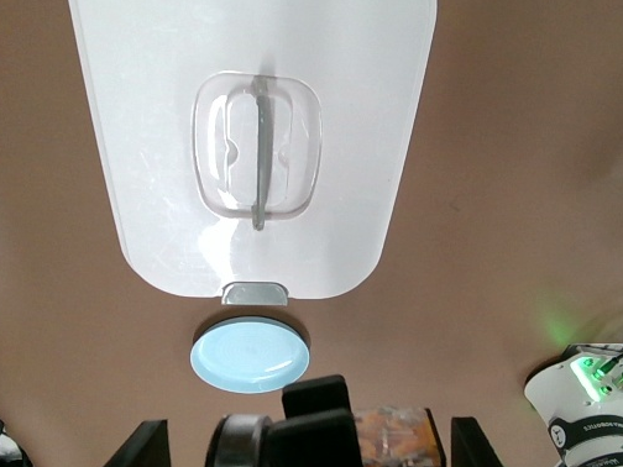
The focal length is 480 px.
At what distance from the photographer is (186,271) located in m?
0.454

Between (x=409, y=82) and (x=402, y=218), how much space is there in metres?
0.292

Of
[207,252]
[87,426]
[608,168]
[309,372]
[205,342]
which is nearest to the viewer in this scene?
[207,252]

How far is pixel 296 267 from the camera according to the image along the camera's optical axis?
0.460 meters

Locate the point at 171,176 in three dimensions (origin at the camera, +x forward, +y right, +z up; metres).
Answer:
(0.391, -0.112, 0.046)

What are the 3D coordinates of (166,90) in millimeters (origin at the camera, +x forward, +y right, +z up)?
(348, -102, 100)

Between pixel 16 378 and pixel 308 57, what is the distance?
73.5 cm

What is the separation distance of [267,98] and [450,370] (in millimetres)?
675

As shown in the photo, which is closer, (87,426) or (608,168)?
(608,168)

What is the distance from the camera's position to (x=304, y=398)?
0.188 meters

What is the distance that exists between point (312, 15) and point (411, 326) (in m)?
0.561

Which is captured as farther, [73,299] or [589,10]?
[73,299]

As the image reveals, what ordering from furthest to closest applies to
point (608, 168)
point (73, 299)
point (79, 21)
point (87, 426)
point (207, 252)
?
point (87, 426) > point (73, 299) > point (608, 168) > point (207, 252) > point (79, 21)

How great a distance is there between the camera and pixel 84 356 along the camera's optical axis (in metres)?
0.756

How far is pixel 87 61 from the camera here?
0.333 meters

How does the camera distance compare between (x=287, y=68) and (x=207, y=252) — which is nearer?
(x=287, y=68)

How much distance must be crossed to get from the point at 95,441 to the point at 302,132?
833mm

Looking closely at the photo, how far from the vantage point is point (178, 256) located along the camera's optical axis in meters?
0.443

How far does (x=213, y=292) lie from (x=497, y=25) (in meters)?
0.392

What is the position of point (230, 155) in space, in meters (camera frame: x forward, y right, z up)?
(0.382, -0.063, 0.061)

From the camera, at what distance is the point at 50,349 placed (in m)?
0.740

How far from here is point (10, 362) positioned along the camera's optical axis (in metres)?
0.754

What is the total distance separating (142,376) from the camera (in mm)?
801
